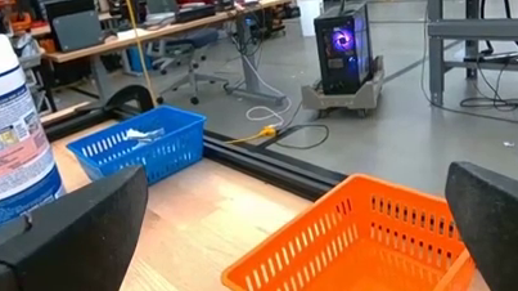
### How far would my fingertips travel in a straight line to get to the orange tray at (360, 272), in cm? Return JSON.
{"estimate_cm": 24.8}

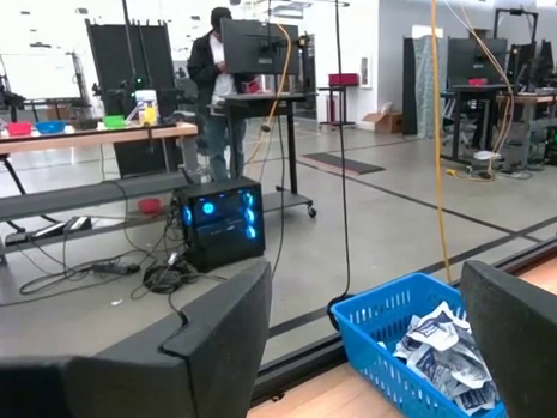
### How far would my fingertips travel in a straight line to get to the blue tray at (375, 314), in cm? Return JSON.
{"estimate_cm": 26.0}

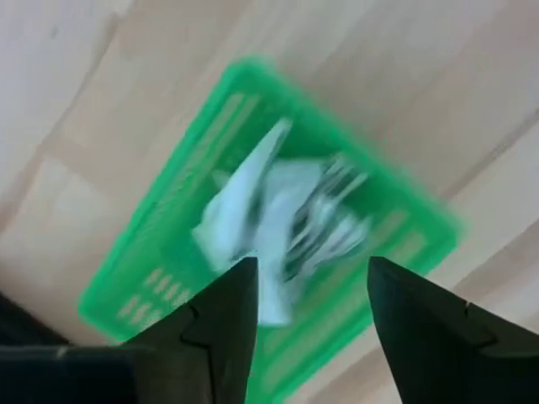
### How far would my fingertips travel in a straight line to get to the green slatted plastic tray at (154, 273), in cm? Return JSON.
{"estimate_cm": 13.9}

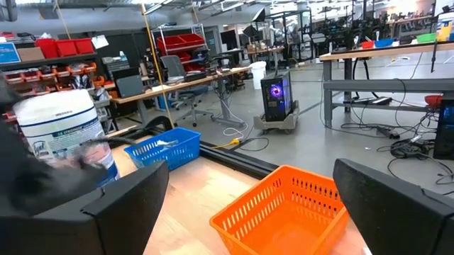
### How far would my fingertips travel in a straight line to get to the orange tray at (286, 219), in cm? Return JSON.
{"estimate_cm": 24.8}

